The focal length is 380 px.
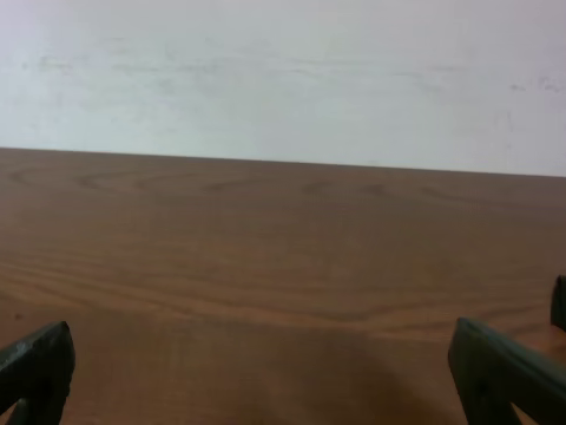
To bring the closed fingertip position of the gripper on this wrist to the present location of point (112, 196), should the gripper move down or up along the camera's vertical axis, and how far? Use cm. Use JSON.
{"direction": "up", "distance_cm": 5.6}

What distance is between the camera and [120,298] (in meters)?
0.336

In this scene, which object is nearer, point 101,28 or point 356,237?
point 356,237

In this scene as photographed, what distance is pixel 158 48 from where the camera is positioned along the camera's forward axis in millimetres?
547

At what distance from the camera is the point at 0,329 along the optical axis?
0.297 metres

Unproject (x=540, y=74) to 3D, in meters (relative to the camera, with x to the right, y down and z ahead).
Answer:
(0.341, -0.182, 0.525)

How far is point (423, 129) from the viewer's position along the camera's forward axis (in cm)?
57.3

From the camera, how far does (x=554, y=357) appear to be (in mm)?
307

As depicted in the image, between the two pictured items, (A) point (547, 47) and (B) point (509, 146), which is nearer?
(A) point (547, 47)

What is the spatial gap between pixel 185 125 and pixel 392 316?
43.0 cm

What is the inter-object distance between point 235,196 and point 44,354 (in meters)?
0.431

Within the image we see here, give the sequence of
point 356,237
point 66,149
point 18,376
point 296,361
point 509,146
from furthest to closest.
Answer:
point 66,149
point 509,146
point 356,237
point 296,361
point 18,376

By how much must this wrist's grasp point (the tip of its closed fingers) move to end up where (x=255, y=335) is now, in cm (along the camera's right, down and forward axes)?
(-1.6, 6.5, 21.4)

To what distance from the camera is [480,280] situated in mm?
381

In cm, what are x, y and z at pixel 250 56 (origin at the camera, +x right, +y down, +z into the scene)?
(-4.7, -22.3, 54.1)

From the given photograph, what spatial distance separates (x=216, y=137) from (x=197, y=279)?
12.04 inches

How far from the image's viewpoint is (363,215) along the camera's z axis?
1.568 feet

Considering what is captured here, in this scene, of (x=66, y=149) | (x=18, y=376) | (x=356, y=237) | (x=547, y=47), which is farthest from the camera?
(x=66, y=149)

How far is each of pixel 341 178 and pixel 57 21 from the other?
0.479 metres

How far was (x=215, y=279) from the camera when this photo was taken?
365 millimetres

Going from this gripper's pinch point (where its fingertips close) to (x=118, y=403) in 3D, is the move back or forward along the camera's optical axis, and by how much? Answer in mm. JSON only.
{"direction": "forward", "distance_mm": 157}

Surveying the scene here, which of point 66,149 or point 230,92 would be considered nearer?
point 230,92

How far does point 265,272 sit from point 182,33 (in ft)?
1.222

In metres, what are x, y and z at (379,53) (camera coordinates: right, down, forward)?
(0.130, -0.216, 0.527)

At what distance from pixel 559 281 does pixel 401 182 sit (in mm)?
236

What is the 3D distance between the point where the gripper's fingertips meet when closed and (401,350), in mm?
243

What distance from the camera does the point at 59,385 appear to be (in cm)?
8.6
